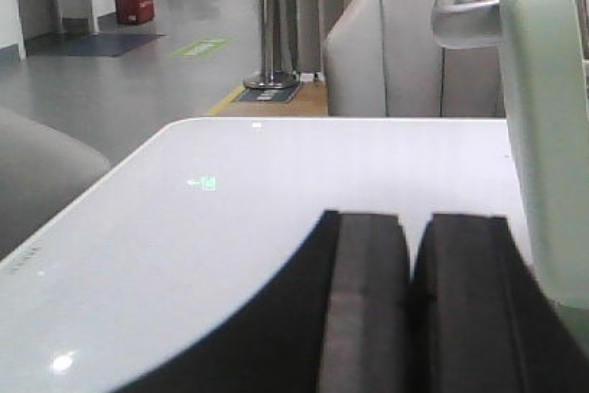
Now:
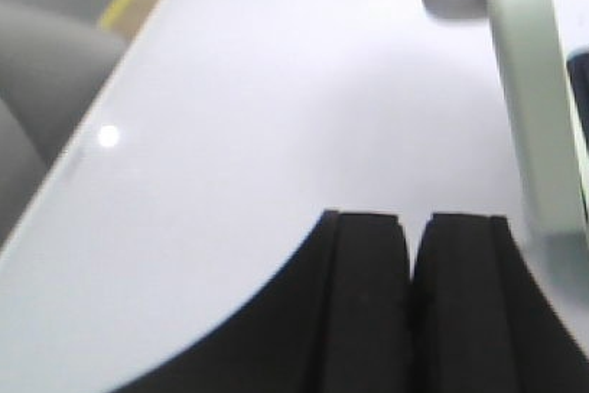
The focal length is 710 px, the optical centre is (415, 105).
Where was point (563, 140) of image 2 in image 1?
[582, 158]
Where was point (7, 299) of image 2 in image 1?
out of view
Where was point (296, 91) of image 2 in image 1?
[282, 212]
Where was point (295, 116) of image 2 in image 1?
[277, 232]
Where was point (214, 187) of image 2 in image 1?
[175, 289]
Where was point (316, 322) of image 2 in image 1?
on the gripper
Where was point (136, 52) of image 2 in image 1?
[119, 173]
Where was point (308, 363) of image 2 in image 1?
on the gripper
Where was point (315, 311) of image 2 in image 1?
on the gripper
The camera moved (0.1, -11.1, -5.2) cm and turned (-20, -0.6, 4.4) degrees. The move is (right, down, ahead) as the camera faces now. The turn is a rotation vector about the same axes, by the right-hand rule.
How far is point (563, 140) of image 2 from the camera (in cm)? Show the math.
Match in image 1: (582, 158)
Lens distortion: small
Corrected for the turn = (582, 158) rotated by (20, 0.6, -4.4) degrees = (591, -109)
Disparity in y = -109 - 140 = -249 px
Pixels from centre = -109 - 105 = -214 px
Depth = (focal length * move down - pixels from centre * move ahead) / disparity = (710 * (-11.1) - (-214) * (-5.2)) / (-249) = (-7881 - 1112.8) / (-249) = -8993.8 / (-249) = 36.1 cm
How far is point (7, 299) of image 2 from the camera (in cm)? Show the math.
Match in image 1: out of view, so can't triangulate
Estimated depth: about 52.9 cm
